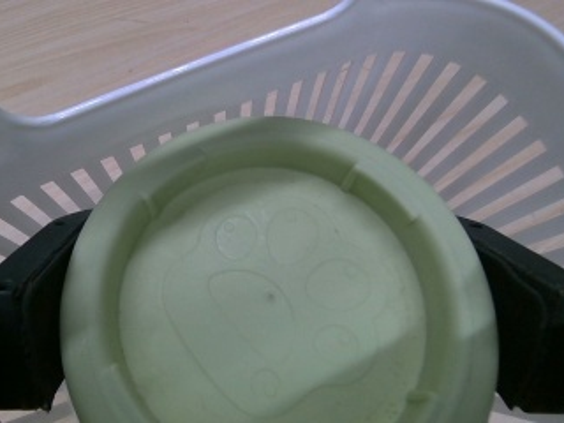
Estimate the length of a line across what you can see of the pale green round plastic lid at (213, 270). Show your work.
True size ≈ 7.4 cm
Edge pixels: (69, 270), (480, 270)
Size in pixels = 480 - 69 = 411 px
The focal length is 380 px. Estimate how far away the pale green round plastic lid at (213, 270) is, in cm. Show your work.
Distance = focal length * true size / size in pixels = 380 * 7.4 / 411 = 6.8 cm
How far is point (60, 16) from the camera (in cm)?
22.8
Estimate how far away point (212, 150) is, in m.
0.08
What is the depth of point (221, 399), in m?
0.07
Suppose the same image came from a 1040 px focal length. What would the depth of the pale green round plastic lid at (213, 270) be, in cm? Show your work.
Distance = focal length * true size / size in pixels = 1040 * 7.4 / 411 = 18.7 cm
